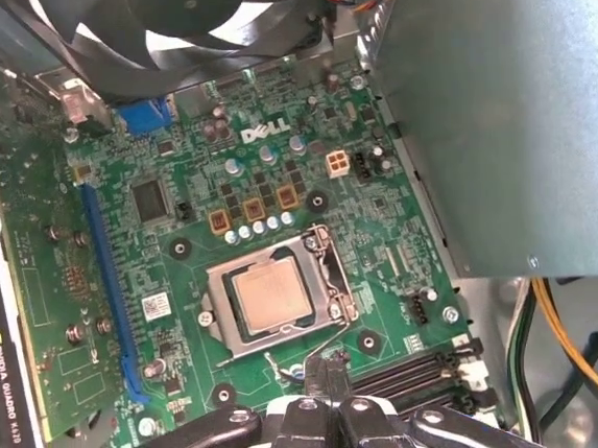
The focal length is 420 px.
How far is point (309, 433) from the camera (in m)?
0.095
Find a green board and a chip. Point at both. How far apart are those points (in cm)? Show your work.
Green board: at (378, 228), depth ≈ 21.8 cm
Chip: at (148, 194), depth ≈ 21.9 cm
Difference across the image ≈ 12.3 cm
Depth difference = 21.9 − 21.8 = 0.1 cm
Distance = √(difference across the image² + depth difference²) = √(12.3² + 0.1²) = 12.3 cm
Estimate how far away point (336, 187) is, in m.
0.222
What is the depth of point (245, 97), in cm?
23.1
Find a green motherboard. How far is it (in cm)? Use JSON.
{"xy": [266, 210], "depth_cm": 21.9}
